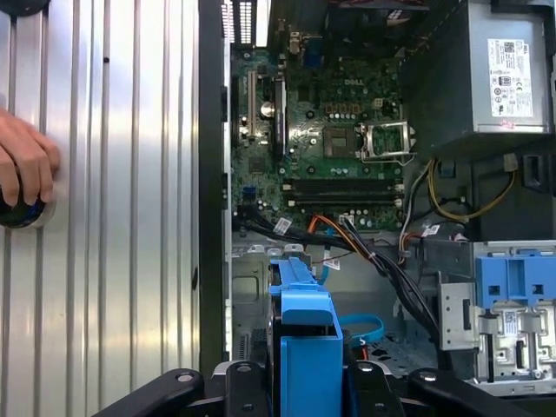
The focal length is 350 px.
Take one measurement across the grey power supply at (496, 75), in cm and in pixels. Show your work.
Real size ≈ 16.5 cm
Endpoints: (403, 84), (547, 71)
Size in pixels = √((547 - 403)² + (84 - 71)²) = 145 px
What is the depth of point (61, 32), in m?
0.460
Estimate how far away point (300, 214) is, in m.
0.447
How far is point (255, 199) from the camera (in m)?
0.449
